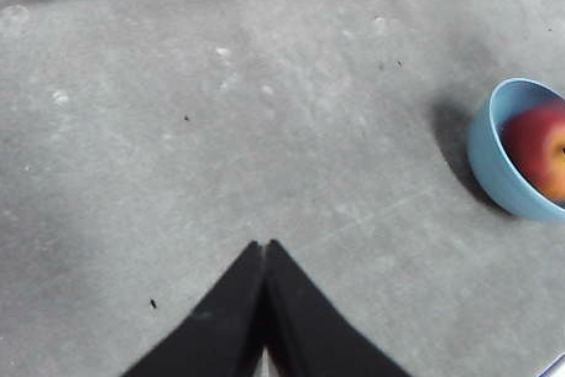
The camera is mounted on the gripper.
With sorted(objs, key=lambda o: o.x), would the apple at <534, 137> appear after or before a detection at the image's centre column?
(1) before
(2) after

(2)

Suppose a camera move to centre the bowl at <516, 95> is too small. Which side of centre will the bowl at <516, 95> still be on, left or right?
(1) left
(2) right

(2)

